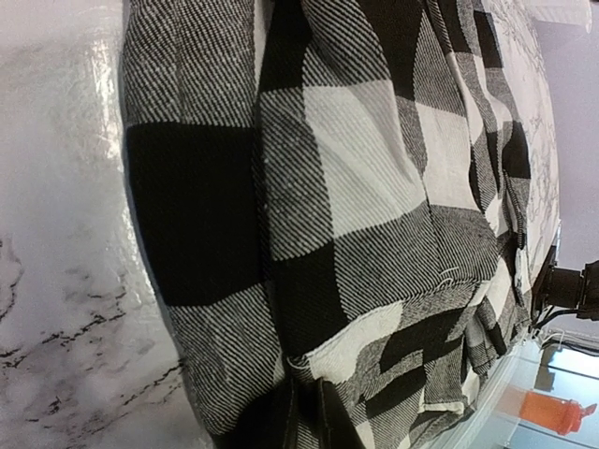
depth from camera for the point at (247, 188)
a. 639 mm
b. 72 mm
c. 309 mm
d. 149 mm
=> b.
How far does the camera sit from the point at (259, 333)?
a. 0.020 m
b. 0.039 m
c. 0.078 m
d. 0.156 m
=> c.
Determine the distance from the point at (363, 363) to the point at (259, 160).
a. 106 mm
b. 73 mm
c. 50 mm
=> b.
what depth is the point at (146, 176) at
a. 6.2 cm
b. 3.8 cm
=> a.
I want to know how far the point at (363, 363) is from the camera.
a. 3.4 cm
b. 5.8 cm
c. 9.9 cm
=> c.
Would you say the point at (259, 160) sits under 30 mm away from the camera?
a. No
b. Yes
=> a.
